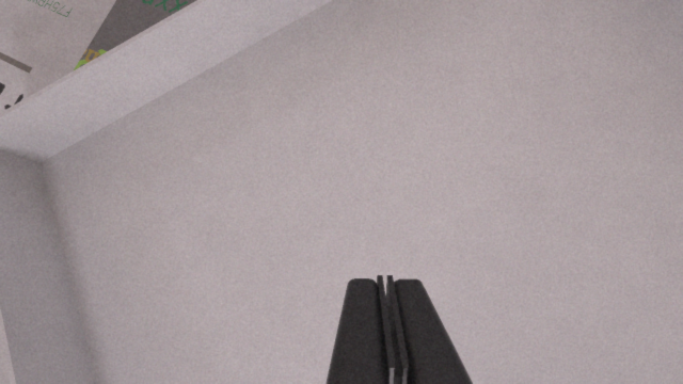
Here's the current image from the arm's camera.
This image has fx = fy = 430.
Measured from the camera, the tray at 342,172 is 20 cm away.
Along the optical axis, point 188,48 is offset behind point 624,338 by 5 cm.
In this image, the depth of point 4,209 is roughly 20 cm.
